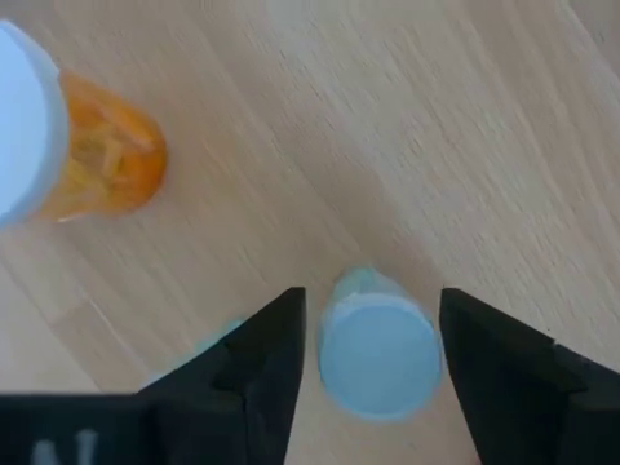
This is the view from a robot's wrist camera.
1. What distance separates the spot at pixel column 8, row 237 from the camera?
Its depth is about 20.4 centimeters.
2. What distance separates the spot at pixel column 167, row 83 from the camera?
Its depth is about 14.8 centimeters.
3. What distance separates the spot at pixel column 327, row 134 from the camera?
Its depth is about 14.5 centimeters.
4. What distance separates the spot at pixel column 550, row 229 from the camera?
Its depth is about 14.3 centimeters.
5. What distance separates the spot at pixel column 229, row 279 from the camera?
Its depth is about 15.2 centimeters.
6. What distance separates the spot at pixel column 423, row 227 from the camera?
Its depth is about 14.6 centimeters.
